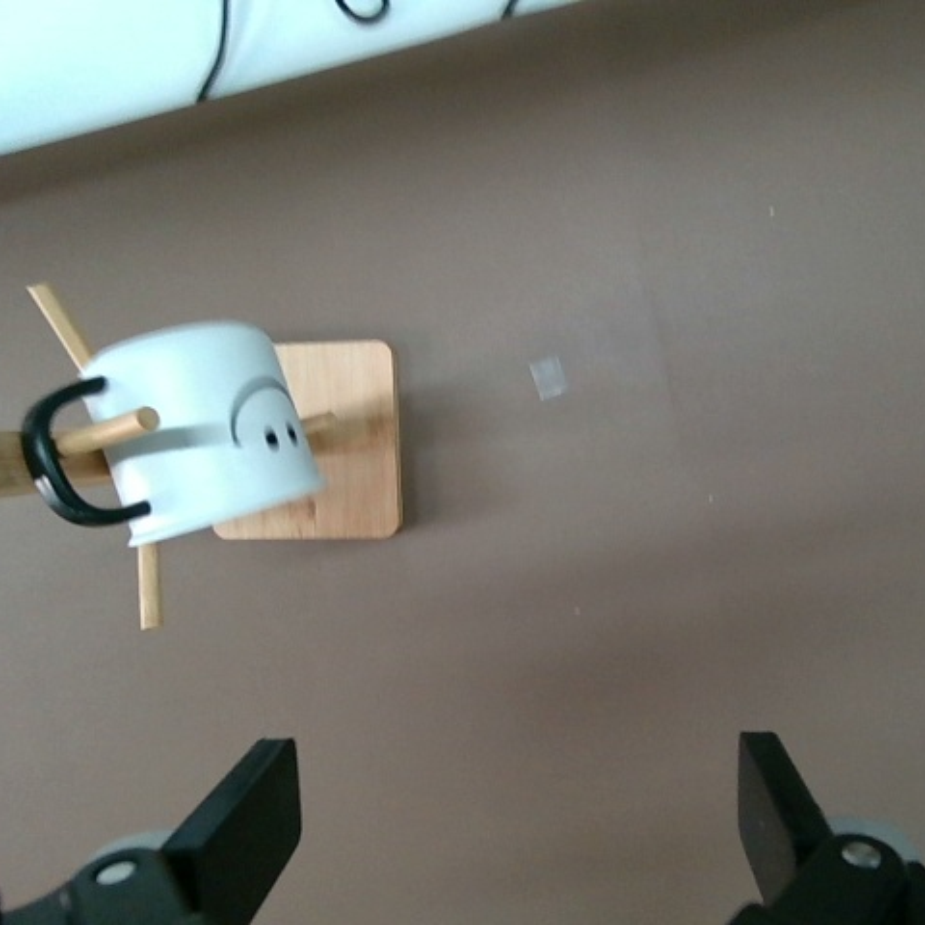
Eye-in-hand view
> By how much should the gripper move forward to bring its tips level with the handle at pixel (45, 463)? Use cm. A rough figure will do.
14 centimeters
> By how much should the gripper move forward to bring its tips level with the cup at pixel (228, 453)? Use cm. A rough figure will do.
17 centimeters
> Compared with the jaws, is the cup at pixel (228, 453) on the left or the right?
left
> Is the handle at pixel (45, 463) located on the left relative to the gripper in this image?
yes
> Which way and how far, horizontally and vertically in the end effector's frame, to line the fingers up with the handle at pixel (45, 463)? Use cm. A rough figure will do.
20 centimeters to the left and 5 centimeters up
